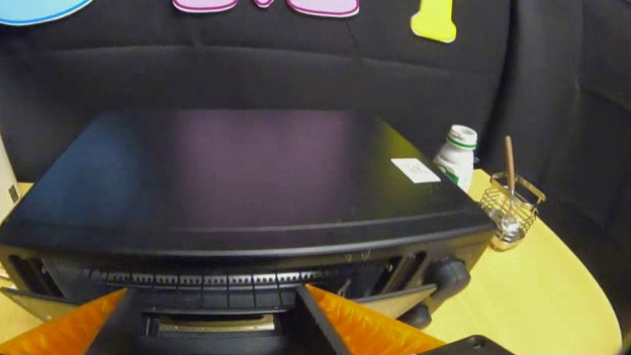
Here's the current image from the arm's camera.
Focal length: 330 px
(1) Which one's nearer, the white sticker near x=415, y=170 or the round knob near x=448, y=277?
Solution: round knob
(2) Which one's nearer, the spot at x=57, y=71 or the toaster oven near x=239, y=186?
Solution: toaster oven near x=239, y=186
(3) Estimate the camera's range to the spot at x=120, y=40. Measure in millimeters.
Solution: 449
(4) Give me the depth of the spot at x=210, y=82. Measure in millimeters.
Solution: 555
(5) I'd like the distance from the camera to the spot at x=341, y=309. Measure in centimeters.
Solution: 12.9
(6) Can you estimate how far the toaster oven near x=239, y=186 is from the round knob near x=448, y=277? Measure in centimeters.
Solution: 15.9
